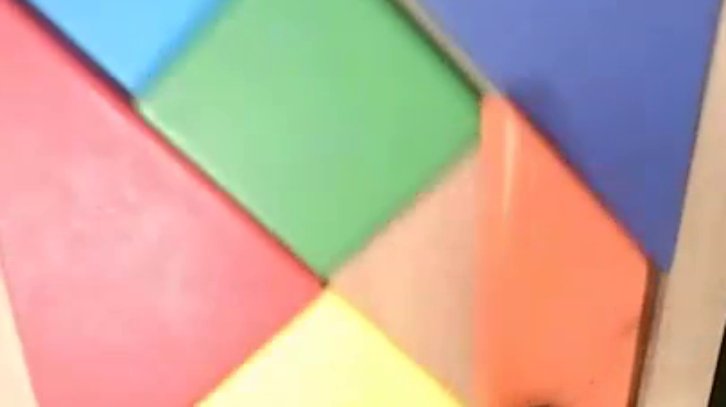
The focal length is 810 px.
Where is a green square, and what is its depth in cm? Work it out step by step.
Position in the image: (319, 110)
Edge pixels: (222, 12), (419, 190)
Apparent size = sqrt((419 - 222)**2 + (190 - 12)**2) = 266 px
Real size ~ 3.4 cm
Depth = focal length * real size / apparent size = 810 * 3.4 / 266 = 10.4 cm
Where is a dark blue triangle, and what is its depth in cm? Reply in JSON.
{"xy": [587, 20], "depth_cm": 10.7}
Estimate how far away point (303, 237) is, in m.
0.12
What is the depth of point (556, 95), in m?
0.11
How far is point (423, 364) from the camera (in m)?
0.13
